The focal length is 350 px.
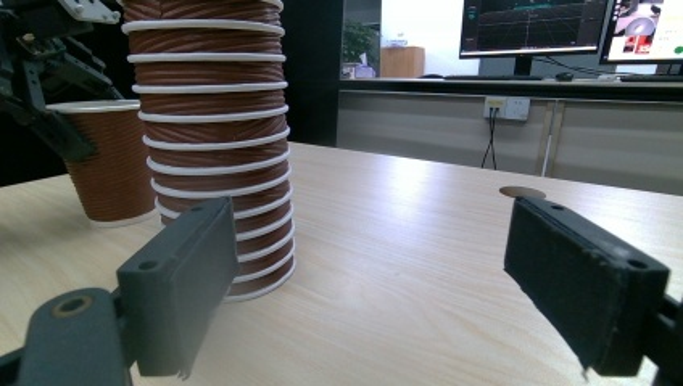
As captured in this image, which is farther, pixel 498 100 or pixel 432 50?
pixel 432 50

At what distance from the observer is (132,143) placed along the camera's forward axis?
308mm

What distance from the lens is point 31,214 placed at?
1.174 ft

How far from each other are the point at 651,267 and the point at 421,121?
5.553 feet

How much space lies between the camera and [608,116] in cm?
126.1

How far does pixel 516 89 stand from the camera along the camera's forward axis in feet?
4.543

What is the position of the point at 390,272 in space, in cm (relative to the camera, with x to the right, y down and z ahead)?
(3.5, 5.7, 24.9)

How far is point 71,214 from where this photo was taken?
35.6 centimetres

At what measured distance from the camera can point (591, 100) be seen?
1271 millimetres

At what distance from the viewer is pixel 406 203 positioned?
14.94 inches

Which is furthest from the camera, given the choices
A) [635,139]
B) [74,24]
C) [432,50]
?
[432,50]

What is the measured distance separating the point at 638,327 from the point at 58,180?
59.7 centimetres

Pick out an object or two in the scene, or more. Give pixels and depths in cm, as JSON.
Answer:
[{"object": "single cup", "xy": [108, 161], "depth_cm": 30.0}]

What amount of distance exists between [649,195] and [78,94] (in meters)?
0.644

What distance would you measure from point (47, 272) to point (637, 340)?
1.072 feet

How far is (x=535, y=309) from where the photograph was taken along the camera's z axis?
0.681 ft

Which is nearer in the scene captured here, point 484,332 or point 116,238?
point 484,332

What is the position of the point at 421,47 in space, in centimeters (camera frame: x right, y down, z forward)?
(101.2, -183.2, 440.0)
